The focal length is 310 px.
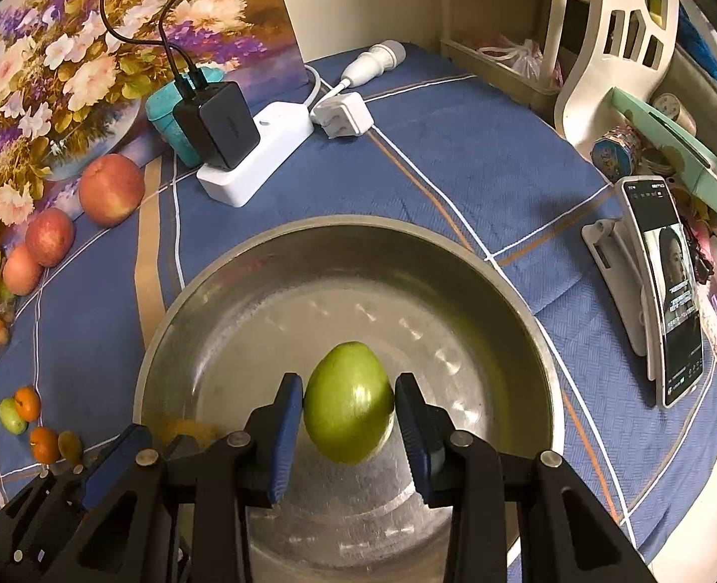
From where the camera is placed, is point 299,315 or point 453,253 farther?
point 299,315

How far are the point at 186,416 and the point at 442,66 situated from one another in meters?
0.480

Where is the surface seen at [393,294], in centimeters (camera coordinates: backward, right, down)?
(-18.7, 2.1, 0.2)

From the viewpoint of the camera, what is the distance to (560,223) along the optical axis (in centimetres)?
20.4

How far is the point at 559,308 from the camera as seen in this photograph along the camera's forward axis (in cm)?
17.5

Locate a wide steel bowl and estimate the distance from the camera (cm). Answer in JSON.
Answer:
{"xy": [346, 221], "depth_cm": 17.9}

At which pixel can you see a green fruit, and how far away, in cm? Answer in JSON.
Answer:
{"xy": [349, 402], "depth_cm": 10.8}

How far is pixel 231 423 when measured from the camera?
16.3cm

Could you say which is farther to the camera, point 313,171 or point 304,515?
point 313,171

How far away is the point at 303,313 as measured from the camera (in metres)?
0.189

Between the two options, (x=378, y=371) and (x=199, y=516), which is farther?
(x=378, y=371)

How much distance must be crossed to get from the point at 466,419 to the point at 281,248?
148 millimetres

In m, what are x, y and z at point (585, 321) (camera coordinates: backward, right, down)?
(-0.169, 0.157, 0.019)

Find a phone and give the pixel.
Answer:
(667, 299)

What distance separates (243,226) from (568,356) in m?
0.253

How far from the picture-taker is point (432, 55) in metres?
0.351

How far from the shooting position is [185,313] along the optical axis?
0.167 metres

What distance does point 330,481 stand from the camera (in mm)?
147

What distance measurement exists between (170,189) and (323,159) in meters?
0.163

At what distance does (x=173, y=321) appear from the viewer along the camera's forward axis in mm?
162
